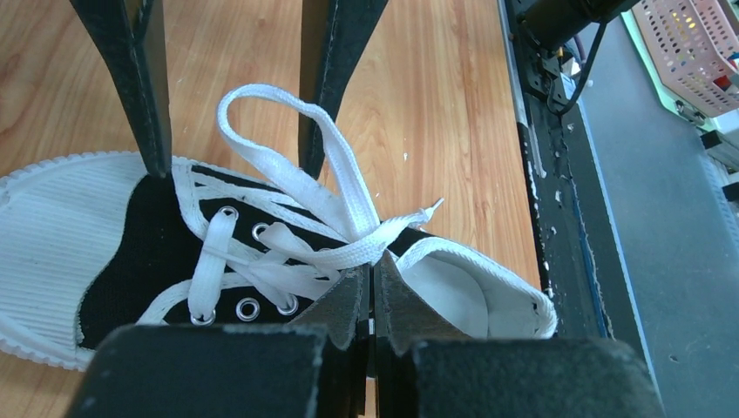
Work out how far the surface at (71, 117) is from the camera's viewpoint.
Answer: Around 18.4 cm
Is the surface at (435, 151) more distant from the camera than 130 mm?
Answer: Yes
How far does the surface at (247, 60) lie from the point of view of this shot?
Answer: Around 24.9 cm
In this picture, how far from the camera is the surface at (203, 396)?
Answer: Around 3.1 cm
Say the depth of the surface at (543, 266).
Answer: Around 33.1 cm
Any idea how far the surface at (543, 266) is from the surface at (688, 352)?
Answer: Around 22.0 cm
